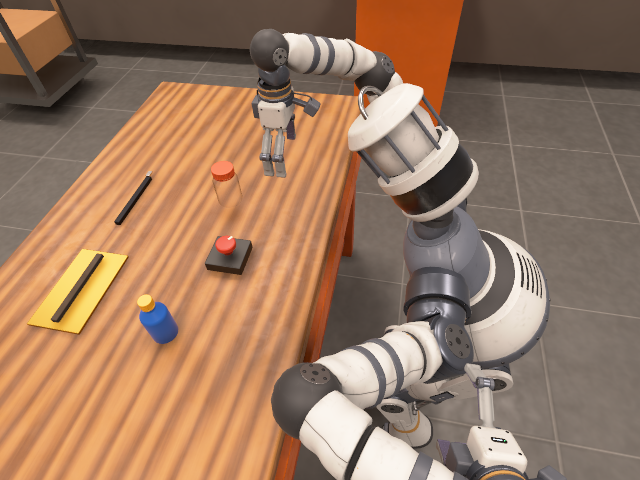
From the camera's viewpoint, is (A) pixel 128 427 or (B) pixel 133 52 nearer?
(A) pixel 128 427

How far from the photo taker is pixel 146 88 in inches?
128.44

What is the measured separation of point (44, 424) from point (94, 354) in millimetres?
147

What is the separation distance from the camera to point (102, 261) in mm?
1022

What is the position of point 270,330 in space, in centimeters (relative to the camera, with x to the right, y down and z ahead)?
(-10.7, 19.6, 89.1)

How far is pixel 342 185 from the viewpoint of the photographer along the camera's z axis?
1194 mm

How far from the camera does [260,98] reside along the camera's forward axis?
2.554 feet

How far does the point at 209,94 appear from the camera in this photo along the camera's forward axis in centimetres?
153.7

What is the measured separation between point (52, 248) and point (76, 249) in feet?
0.21

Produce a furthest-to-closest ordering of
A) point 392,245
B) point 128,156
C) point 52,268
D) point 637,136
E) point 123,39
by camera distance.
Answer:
point 123,39 > point 637,136 > point 392,245 > point 128,156 > point 52,268

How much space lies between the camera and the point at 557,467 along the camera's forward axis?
1.45 meters

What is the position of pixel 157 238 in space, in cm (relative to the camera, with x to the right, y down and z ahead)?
(-42.4, -0.4, 107.6)

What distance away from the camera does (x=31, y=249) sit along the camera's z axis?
106.6 cm

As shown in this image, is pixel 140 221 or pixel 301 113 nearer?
pixel 140 221

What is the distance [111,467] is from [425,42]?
93.45 inches

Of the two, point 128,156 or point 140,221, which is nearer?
point 140,221

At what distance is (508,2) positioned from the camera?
8.904ft

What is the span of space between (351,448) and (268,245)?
2.207ft

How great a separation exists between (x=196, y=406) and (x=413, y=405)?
768 millimetres

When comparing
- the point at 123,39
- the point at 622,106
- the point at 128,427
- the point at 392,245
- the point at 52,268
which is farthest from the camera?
the point at 123,39

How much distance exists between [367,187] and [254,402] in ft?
5.89

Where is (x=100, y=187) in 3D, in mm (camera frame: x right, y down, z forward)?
(-647, -155, 1215)

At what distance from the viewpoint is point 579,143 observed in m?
2.63
